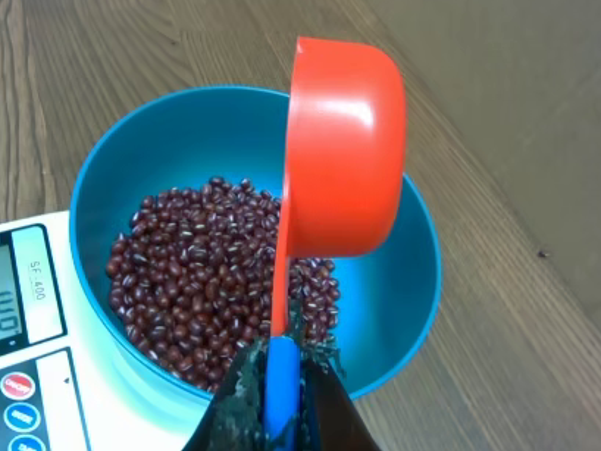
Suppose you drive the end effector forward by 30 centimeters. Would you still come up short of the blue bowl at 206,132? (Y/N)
N
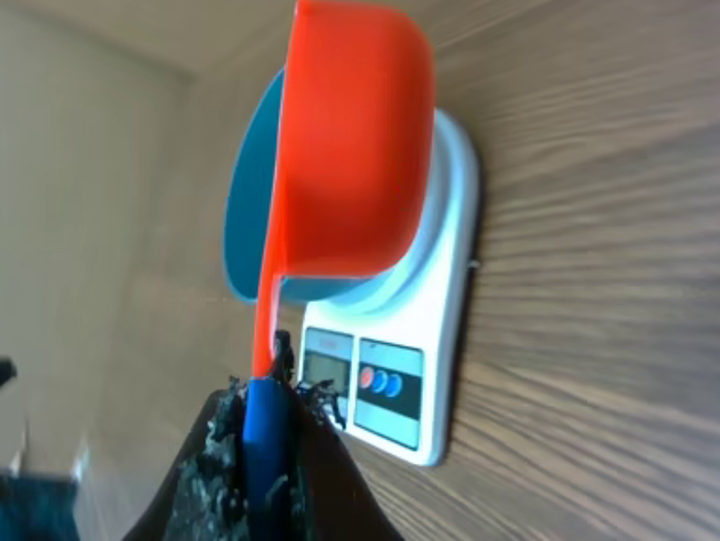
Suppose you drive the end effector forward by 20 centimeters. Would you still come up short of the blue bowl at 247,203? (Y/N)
Y
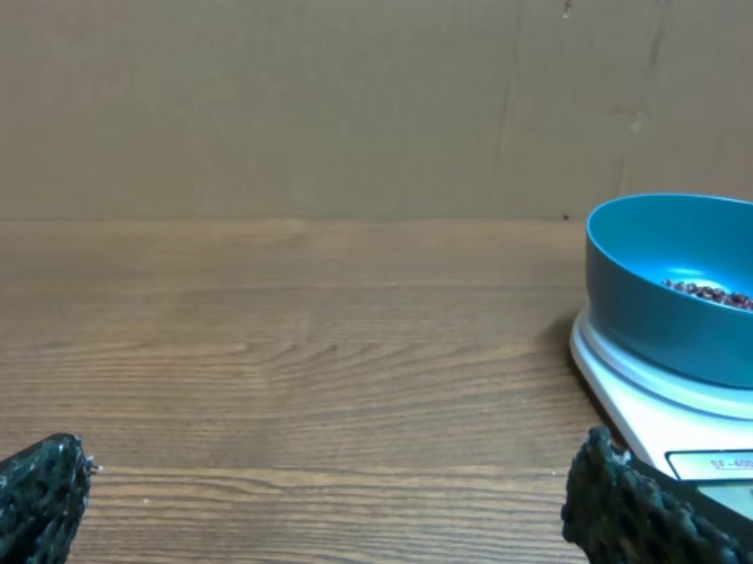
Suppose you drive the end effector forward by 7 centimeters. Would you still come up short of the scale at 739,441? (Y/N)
Y
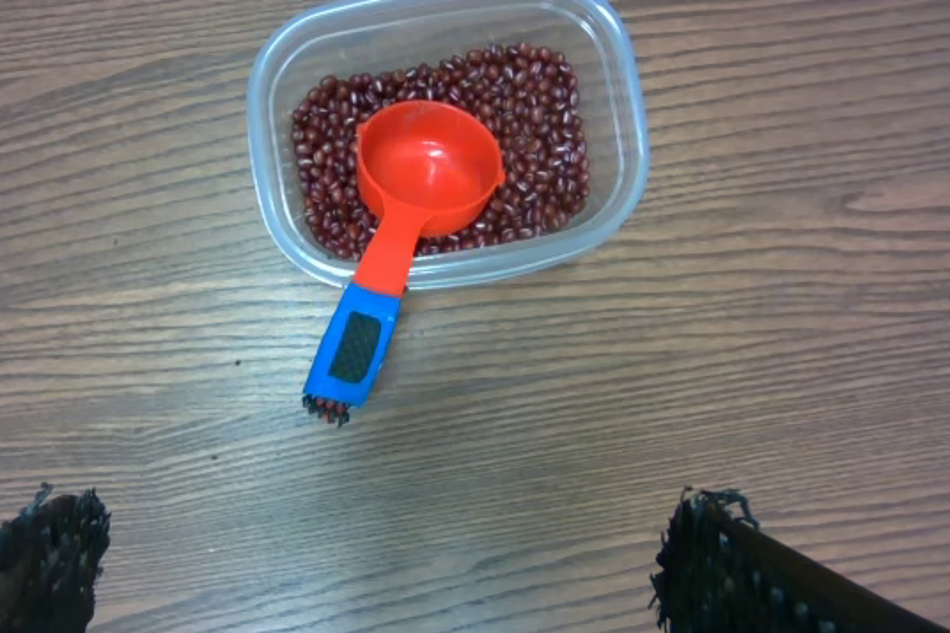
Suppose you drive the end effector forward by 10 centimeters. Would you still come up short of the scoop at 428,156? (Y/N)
Y
